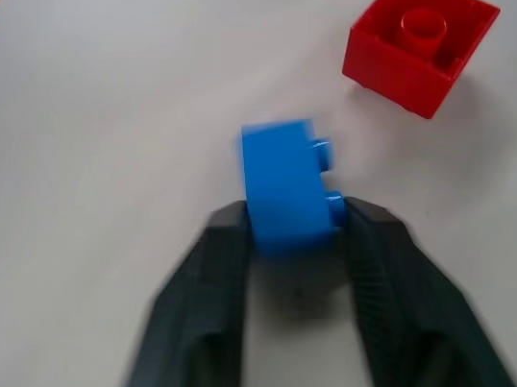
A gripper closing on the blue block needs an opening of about 19 mm.
